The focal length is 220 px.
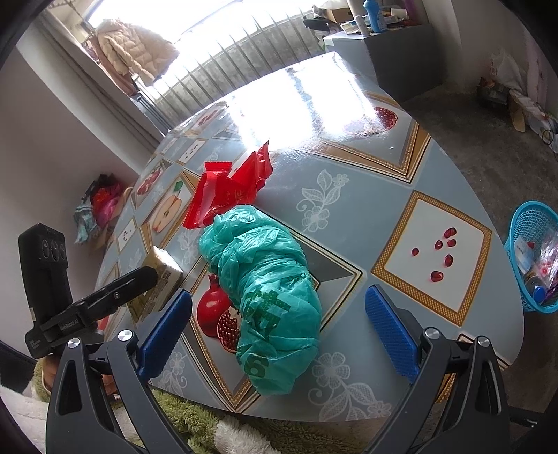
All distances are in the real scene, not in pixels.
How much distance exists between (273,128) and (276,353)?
10.35 inches

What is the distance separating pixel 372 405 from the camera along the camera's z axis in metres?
0.079

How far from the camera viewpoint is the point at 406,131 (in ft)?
0.522

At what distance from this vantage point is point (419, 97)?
802mm

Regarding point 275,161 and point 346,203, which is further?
point 275,161

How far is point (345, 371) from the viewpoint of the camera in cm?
9.7

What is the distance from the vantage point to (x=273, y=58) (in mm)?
1750

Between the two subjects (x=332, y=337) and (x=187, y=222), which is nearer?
(x=332, y=337)

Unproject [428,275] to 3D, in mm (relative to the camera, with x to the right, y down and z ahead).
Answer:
(88, 25, 100)

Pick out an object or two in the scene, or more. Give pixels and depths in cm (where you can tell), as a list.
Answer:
- green plastic bag (268, 290): 8.9 cm
- blue plastic basket (523, 240)

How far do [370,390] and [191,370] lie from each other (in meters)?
0.136

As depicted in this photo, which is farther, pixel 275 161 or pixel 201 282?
pixel 275 161

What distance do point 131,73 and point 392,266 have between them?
2.229 m

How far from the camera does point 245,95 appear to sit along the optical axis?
0.420 metres

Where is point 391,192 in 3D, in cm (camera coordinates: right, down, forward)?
(8.3, -2.9, 13.9)

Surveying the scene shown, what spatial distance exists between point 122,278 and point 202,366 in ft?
0.304

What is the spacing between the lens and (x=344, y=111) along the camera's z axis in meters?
0.213

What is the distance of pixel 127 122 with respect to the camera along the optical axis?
3.498ft
